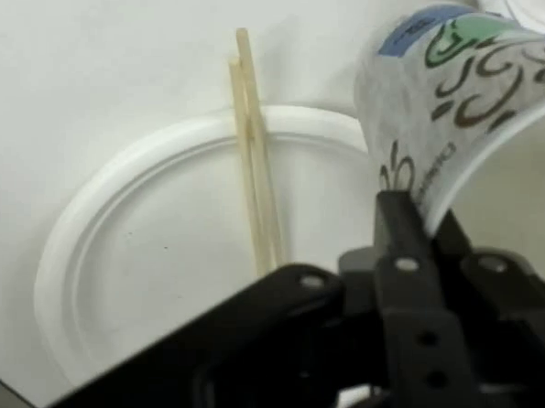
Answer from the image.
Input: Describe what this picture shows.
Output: A black gripper holds a patterned paper cup over a white surface, next to a white plate with a pair of light wooden sticks resting on it.
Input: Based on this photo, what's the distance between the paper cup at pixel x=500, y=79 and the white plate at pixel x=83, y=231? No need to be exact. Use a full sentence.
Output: The actual distance between the paper cup at pixel x=500, y=79 and the white plate at pixel x=83, y=231 is close to 23 centimetres.
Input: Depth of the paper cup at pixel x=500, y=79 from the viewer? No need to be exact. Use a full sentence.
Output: From the lens, the paper cup at pixel x=500, y=79 is about 15 centimetres away.
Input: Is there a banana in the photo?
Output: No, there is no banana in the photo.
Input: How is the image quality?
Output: Somewhat blurry and low resolution.
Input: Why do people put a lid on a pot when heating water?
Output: A lid traps heat, so the water boils faster.
